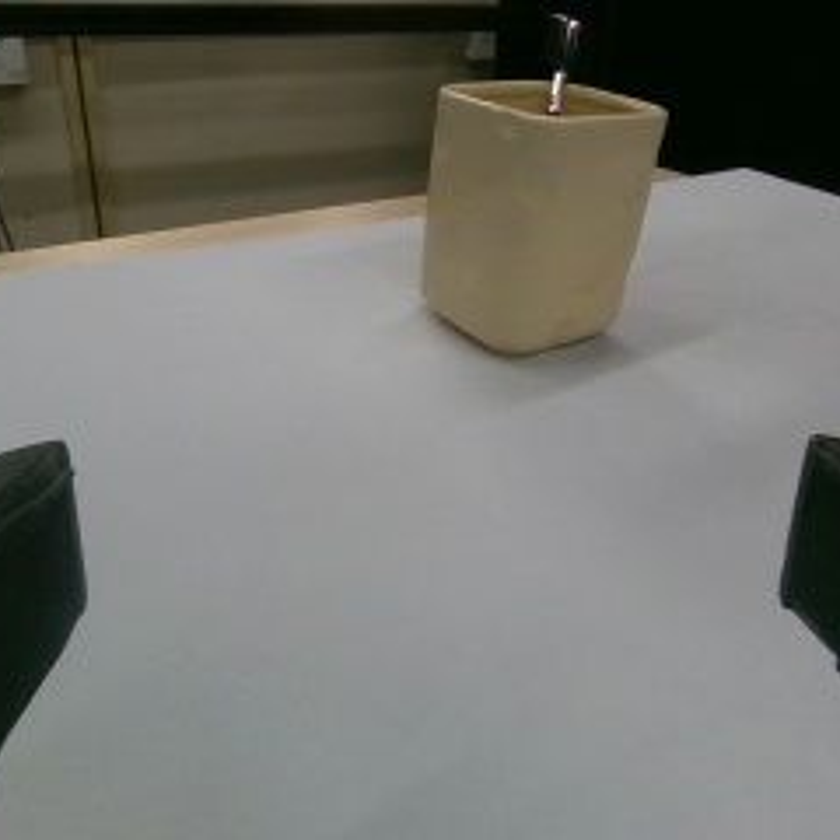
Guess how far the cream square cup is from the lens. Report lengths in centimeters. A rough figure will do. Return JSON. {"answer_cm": 31}
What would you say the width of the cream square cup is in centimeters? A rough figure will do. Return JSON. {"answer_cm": 10}
